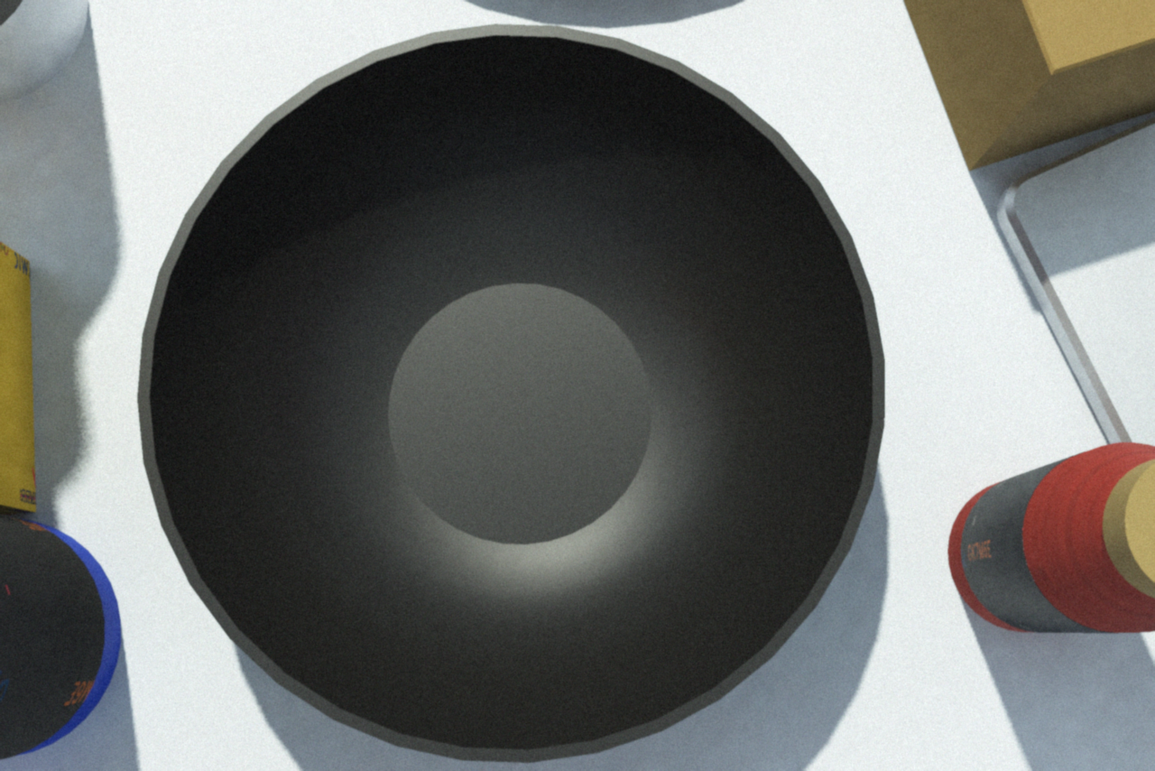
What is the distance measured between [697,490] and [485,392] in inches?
2.56

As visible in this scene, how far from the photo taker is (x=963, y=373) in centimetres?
43.1

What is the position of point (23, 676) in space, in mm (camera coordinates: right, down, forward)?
(-126, 66, 348)

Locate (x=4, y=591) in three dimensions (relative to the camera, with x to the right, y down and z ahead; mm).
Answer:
(-127, 46, 337)

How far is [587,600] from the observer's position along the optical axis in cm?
40.9

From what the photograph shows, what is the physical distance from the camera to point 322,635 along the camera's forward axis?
384 millimetres

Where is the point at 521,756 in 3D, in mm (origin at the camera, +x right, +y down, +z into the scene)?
(-13, 86, 354)

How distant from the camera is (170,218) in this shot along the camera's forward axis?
0.437 metres

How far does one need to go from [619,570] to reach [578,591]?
0.012m

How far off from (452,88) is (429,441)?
0.097 meters

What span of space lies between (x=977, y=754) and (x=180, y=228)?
25.1cm

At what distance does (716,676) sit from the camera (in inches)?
14.25

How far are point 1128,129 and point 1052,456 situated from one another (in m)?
0.095

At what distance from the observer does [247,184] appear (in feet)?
1.267

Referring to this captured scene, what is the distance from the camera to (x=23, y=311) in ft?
1.396

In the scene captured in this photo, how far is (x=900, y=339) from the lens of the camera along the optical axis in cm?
43.2

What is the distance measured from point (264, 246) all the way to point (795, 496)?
6.02 inches

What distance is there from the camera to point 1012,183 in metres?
0.429
